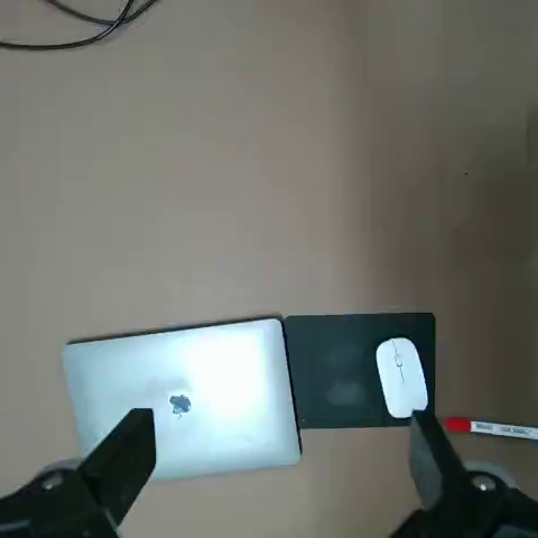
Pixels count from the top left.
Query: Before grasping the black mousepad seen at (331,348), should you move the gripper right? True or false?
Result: True.
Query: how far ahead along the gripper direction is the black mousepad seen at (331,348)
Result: Around 434 millimeters to go.
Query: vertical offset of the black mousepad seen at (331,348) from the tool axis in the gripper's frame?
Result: Move the gripper 105 millimeters down.
